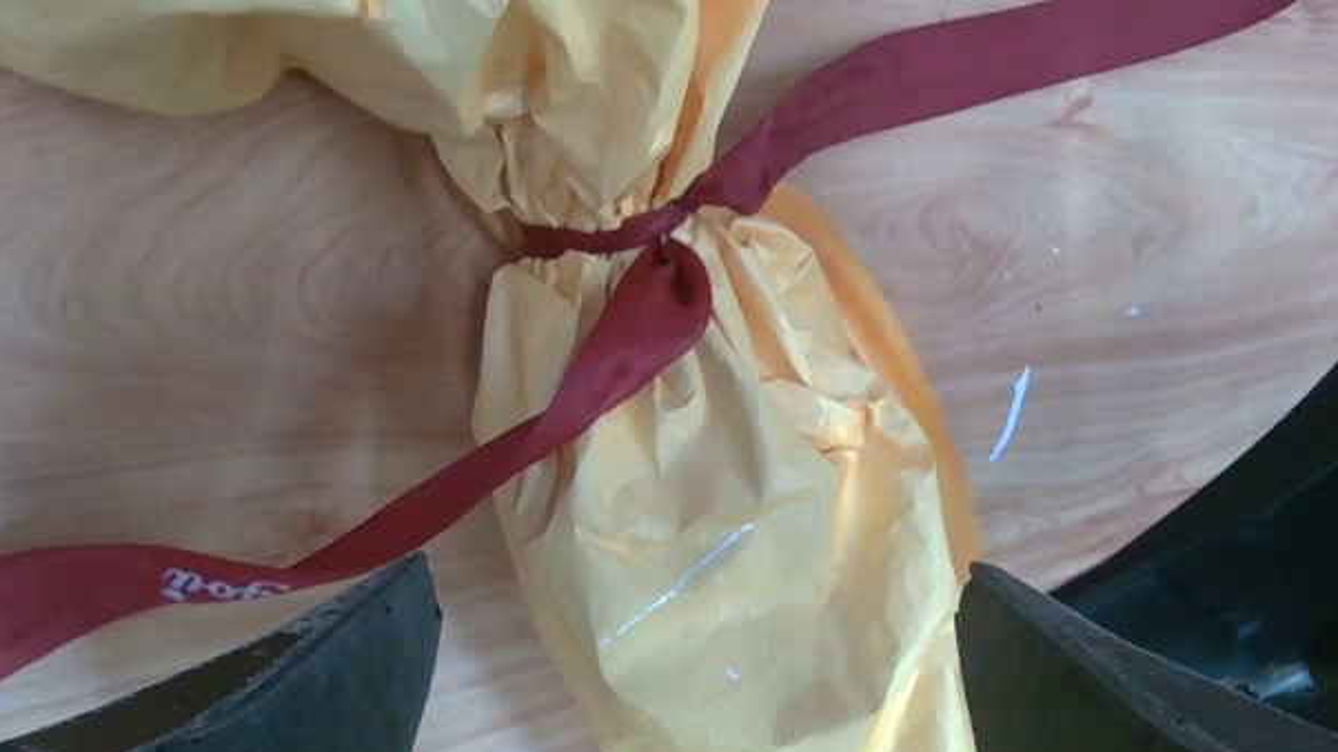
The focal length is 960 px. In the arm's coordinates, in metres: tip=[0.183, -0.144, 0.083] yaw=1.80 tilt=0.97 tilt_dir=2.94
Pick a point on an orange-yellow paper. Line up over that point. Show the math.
Orange-yellow paper: at (744, 537)
Spot straight below the gripper: (622, 562)
Gap right in the image ≈ 0.022 m
Gap up in the image ≈ 0.004 m
Image right, in the arm's axes = (cos(yaw), sin(yaw)) = (cos(1.80), sin(1.80)) = (-0.227, 0.974)
Image up, in the arm's axes = (-sin(yaw), cos(yaw)) = (-0.974, -0.227)
Move = gap right * image right + gap up * image up = 0.022 * (-0.227, 0.974) + 0.004 * (-0.974, -0.227) = (-0.009, 0.021) m
Target = tip + move = (0.183, -0.144) + (-0.009, 0.021) = (0.174, -0.123) m
Length of the move = sqrt((-0.009)^2 + 0.021^2) = 0.023 m
Already lined up (within 0.02 m)? 0.023 >= 0.02, so no
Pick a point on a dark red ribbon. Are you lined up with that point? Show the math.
Dark red ribbon: at (12, 606)
Spot straight below the gripper: (622, 562)
Gap right in the image ≈ -0.092 m
Gap up in the image ≈ -0.008 m
Image right, in the arm's axes = (cos(yaw), sin(yaw)) = (cos(1.80), sin(1.80)) = (-0.227, 0.974)
Image up, in the arm's axes = (-sin(yaw), cos(yaw)) = (-0.974, -0.227)
Move = gap right * image right + gap up * image up = -0.092 * (-0.227, 0.974) + (-0.008) * (-0.974, -0.227) = (0.029, -0.088) m
Target = tip + move = (0.183, -0.144) + (0.029, -0.088) = (0.212, -0.232) m
Length of the move = sqrt(0.029^2 + (-0.088)^2) = 0.093 m
Lined up (within 0.02 m)? 0.093 >= 0.02, so no
